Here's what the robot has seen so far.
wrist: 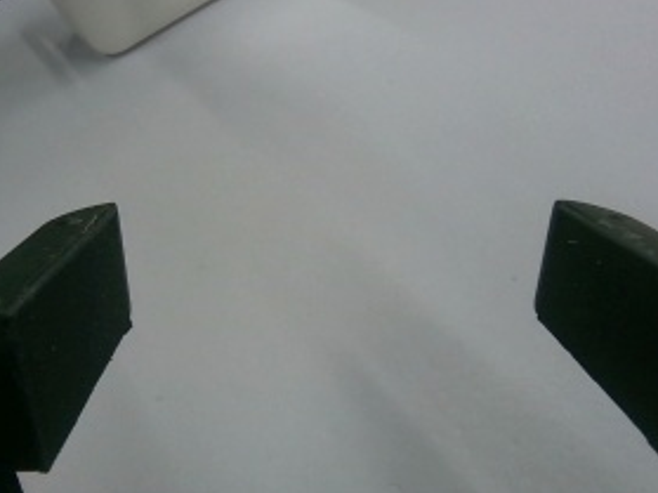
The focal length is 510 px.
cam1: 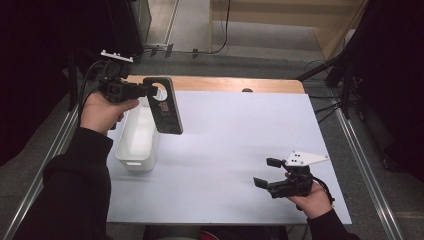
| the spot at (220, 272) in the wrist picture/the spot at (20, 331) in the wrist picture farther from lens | the spot at (220, 272) in the wrist picture |
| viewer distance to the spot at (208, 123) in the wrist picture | 294 millimeters |
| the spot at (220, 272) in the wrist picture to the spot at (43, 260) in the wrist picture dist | 151 millimeters |
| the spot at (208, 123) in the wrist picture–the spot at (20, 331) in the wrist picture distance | 246 millimeters |
